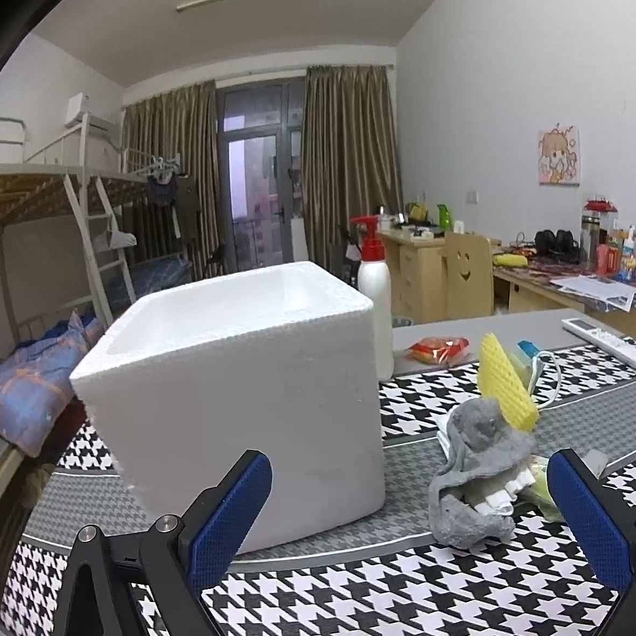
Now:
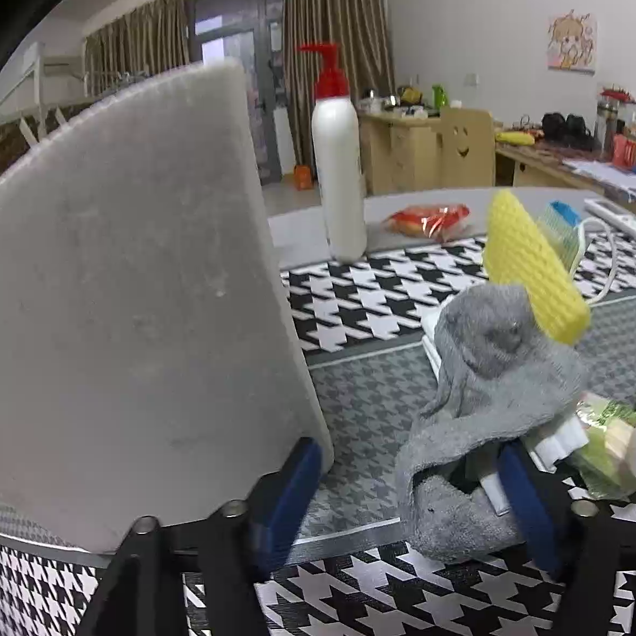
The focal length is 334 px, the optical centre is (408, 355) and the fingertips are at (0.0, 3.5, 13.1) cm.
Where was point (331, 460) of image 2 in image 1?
[383, 502]
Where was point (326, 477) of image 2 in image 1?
[379, 512]
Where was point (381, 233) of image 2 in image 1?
[403, 360]
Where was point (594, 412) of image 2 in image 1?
[540, 466]
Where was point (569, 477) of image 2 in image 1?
[531, 510]
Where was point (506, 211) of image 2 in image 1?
[490, 349]
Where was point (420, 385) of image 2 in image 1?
[435, 462]
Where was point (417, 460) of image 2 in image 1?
[440, 484]
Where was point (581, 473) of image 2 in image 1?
[538, 506]
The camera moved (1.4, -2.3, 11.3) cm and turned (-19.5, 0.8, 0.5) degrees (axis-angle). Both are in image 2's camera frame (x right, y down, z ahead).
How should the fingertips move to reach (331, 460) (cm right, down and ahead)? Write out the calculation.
Match in image 1: (383, 502)
Lens distortion: too large to triangulate
Estimated depth ≈ 14.6 cm
Right of the camera ≈ -3.6 cm
Down from the camera ≈ 4.9 cm
From the fingertips = (right, down, depth) - fingertips = (-3.6, 4.9, 14.6) - (0.0, 3.5, 13.1) = (-3.6, 1.4, 1.5) cm
Between the fingers? maybe
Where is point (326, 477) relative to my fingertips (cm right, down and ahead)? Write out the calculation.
Match in image 1: (379, 512)
Lens distortion: too large to triangulate
Estimated depth ≈ 14.9 cm
Right of the camera ≈ -3.9 cm
Down from the camera ≈ 5.9 cm
From the fingertips = (right, down, depth) - fingertips = (-3.9, 5.9, 14.9) - (0.0, 3.5, 13.1) = (-3.9, 2.4, 1.8) cm
Between the fingers? no
